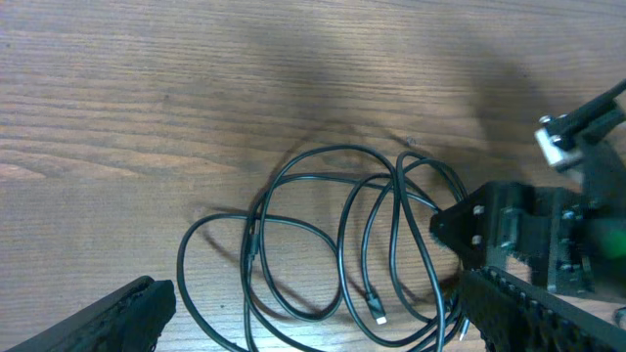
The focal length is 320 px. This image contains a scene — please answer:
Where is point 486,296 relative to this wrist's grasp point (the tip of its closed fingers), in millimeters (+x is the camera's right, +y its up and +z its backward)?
(46, 2, 12)

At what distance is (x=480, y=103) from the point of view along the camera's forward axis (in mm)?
350

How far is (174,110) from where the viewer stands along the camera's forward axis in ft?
0.968

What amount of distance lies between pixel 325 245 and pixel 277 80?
16.8 cm

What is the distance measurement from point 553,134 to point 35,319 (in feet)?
1.343

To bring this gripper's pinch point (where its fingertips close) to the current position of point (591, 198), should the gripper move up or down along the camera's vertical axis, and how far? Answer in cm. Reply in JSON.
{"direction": "up", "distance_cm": 2.0}

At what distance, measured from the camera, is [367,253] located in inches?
11.51

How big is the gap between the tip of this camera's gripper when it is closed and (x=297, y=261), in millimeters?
191

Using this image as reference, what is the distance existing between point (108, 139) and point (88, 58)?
0.084 metres

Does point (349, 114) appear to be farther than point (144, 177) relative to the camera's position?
Yes

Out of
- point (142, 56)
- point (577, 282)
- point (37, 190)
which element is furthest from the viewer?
point (142, 56)

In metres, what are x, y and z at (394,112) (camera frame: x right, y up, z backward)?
(0.082, 0.066, -0.330)

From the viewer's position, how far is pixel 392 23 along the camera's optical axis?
0.357 meters

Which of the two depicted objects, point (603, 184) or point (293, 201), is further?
point (293, 201)

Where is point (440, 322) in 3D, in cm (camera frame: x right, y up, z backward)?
(9.9, -11.6, -25.1)

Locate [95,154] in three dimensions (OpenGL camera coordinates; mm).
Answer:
(-192, 19, -275)

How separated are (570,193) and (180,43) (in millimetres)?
343

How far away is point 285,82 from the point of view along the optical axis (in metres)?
0.319

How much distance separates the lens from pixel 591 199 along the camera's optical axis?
0.188m

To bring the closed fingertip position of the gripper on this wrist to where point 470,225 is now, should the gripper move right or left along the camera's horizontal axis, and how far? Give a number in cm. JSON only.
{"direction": "right", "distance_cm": 11.1}

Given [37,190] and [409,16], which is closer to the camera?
[37,190]

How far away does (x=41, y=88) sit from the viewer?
28.0 cm

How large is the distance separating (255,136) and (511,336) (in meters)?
0.261

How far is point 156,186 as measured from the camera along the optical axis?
0.908 feet

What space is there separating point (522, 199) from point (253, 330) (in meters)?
0.224

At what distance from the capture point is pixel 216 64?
312mm

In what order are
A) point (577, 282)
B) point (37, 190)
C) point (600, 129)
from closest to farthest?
point (577, 282) → point (600, 129) → point (37, 190)
